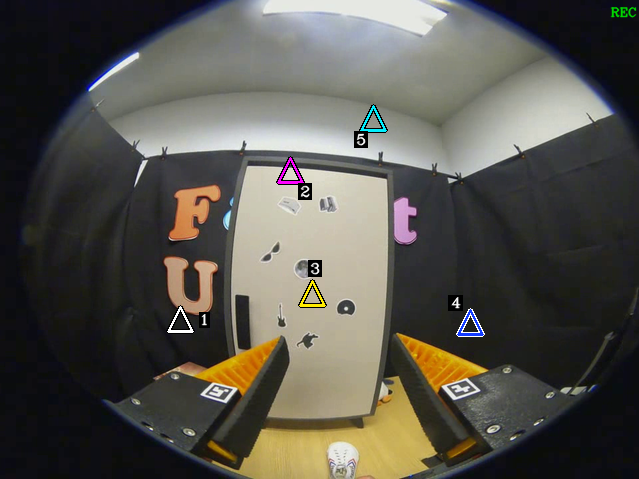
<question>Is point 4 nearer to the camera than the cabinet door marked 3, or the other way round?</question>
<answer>Of the cabinet door marked 3 and point 4, the shallower in depth is the cabinet door marked 3.</answer>
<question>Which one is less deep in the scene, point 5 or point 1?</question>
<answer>Checking point 5 against point 1, the one with less depth is point 1.</answer>
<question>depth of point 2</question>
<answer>The depth of point 2 is 464 millimeters.</answer>
